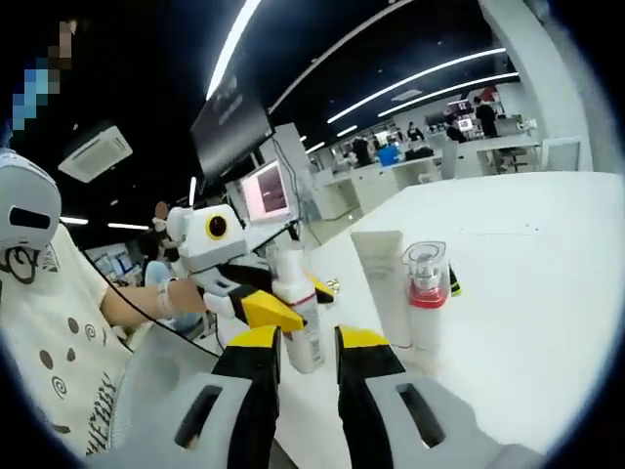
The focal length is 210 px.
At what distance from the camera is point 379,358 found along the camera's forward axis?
7.2cm

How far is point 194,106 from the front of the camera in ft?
7.217

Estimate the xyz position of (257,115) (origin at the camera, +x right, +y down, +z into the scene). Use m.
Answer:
(-0.168, -0.388, 0.578)

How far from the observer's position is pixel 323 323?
1.226ft

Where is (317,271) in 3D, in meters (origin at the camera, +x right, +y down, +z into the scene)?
(0.025, 0.105, 0.600)

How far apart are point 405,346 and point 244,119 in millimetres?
761

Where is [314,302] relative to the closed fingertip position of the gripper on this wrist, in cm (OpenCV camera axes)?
(-0.7, -0.3, 2.7)

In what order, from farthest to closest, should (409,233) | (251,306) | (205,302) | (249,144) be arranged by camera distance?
1. (249,144)
2. (409,233)
3. (205,302)
4. (251,306)

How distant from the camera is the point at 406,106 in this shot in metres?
4.136

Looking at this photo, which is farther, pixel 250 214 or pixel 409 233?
pixel 250 214

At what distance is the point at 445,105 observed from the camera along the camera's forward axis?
11.140ft

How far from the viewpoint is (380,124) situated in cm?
464.0

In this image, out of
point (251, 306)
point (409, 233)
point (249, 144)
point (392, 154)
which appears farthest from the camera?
point (392, 154)

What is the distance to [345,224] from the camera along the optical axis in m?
3.416

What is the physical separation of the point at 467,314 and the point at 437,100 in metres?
5.545

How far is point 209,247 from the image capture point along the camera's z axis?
202 mm

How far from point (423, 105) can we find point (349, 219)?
3.675m

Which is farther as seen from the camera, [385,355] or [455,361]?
[455,361]

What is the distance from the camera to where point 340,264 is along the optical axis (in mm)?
584

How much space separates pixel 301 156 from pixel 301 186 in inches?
32.44

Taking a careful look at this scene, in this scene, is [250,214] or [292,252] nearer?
[292,252]

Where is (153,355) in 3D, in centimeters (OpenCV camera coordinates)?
(-24.2, 18.7, 21.2)

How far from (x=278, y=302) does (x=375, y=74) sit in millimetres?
4625

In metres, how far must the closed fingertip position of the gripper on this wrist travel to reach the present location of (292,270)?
0.042

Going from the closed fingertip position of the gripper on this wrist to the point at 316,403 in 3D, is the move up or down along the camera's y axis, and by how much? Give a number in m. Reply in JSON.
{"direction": "down", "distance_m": 0.170}

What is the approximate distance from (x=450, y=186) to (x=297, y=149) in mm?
4312

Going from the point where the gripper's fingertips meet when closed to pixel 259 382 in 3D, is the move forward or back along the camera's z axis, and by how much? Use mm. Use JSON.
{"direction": "back", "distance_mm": 71}
